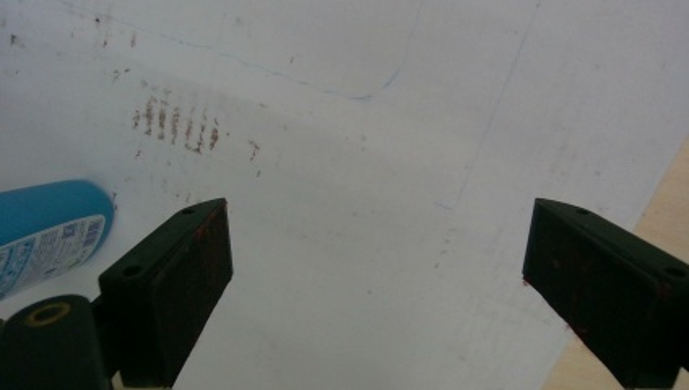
How far back from the lens is point [316, 77]?

25.9 cm.

Tell me the distance from the camera to point [600, 46].

23.3 cm.

More than 9.8 cm between the camera and point [454, 39]? (yes/no)

Yes.

